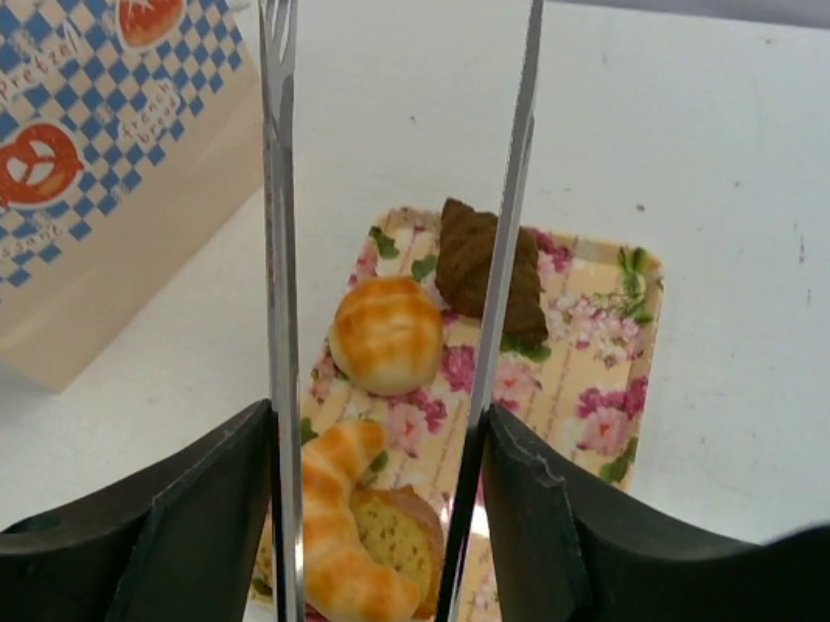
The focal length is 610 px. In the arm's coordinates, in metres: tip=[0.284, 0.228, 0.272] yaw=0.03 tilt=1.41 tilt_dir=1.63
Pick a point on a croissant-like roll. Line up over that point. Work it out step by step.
Croissant-like roll: at (356, 591)
Going straight down, the gripper lands at: (463, 580)
Gap right in the picture ≈ -0.050 m
Gap up in the picture ≈ -0.013 m
Picture right, in the arm's axes = (cos(yaw), sin(yaw)) = (cos(0.03), sin(0.03)) = (1.000, 0.030)
Picture up, in the arm's axes = (-sin(yaw), cos(yaw)) = (-0.030, 1.000)
Move = gap right · picture right + gap up · picture up = -0.050 · (1.000, 0.030) + (-0.013) · (-0.030, 1.000) = (-0.050, -0.014) m
Target = tip + move = (0.284, 0.228) + (-0.050, -0.014) = (0.234, 0.214) m
Distance to move = √((-0.050)² + (-0.014)²) = 0.052 m
Lined up before the move (within 0.02 m)? 0.052 ≥ 0.02, so no
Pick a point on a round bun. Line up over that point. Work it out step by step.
Round bun: at (387, 333)
Going straight down, the gripper lands at: (463, 580)
Gap right in the picture ≈ -0.036 m
Gap up in the picture ≈ 0.137 m
Picture right, in the arm's axes = (cos(yaw), sin(yaw)) = (cos(0.03), sin(0.03)) = (1.000, 0.030)
Picture up, in the arm's axes = (-sin(yaw), cos(yaw)) = (-0.030, 1.000)
Move = gap right · picture right + gap up · picture up = -0.036 · (1.000, 0.030) + 0.137 · (-0.030, 1.000) = (-0.040, 0.136) m
Target = tip + move = (0.284, 0.228) + (-0.040, 0.136) = (0.244, 0.364) m
Distance to move = √((-0.040)² + 0.136²) = 0.142 m
Lined up before the move (within 0.02 m)? 0.142 ≥ 0.02, so no
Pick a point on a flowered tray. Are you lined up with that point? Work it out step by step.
Flowered tray: at (577, 387)
Going straight down, the gripper lands at: (463, 580)
Gap right in the picture ≈ 0.080 m
Gap up in the picture ≈ 0.116 m
Picture right, in the arm's axes = (cos(yaw), sin(yaw)) = (cos(0.03), sin(0.03)) = (1.000, 0.030)
Picture up, in the arm's axes = (-sin(yaw), cos(yaw)) = (-0.030, 1.000)
Move = gap right · picture right + gap up · picture up = 0.080 · (1.000, 0.030) + 0.116 · (-0.030, 1.000) = (0.077, 0.118) m
Target = tip + move = (0.284, 0.228) + (0.077, 0.118) = (0.361, 0.346) m
Distance to move = √(0.077² + 0.118²) = 0.141 m
Lined up (within 0.02 m)? 0.141 ≥ 0.02, so no
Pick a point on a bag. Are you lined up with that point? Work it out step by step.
Bag: at (83, 101)
Going straight down, the gripper lands at: (463, 580)
Gap right in the picture ≈ -0.188 m
Gap up in the picture ≈ 0.230 m
Picture right, in the arm's axes = (cos(yaw), sin(yaw)) = (cos(0.03), sin(0.03)) = (1.000, 0.030)
Picture up, in the arm's axes = (-sin(yaw), cos(yaw)) = (-0.030, 1.000)
Move = gap right · picture right + gap up · picture up = -0.188 · (1.000, 0.030) + 0.230 · (-0.030, 1.000) = (-0.195, 0.224) m
Target = tip + move = (0.284, 0.228) + (-0.195, 0.224) = (0.089, 0.452) m
Distance to move = √((-0.195)² + 0.224²) = 0.297 m
Lined up (within 0.02 m)? 0.297 ≥ 0.02, so no
